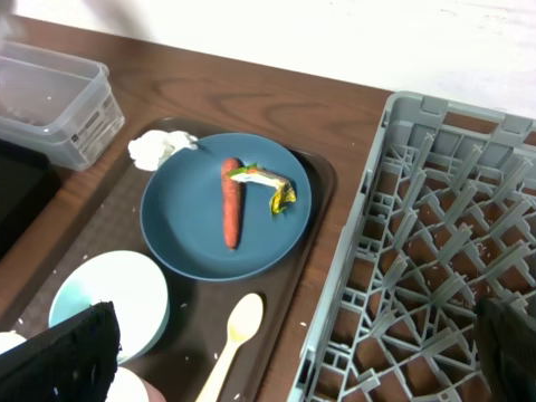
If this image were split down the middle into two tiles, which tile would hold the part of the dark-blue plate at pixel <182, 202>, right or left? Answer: Left.
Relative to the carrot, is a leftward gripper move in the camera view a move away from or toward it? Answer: Toward.
